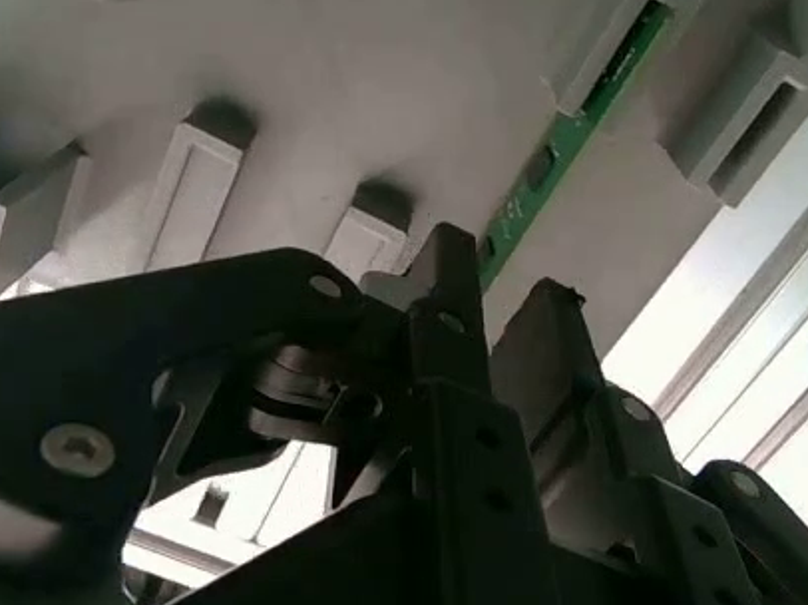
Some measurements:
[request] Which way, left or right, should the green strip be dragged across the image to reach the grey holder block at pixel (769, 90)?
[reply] right
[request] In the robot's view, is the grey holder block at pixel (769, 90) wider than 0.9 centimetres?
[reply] Yes.
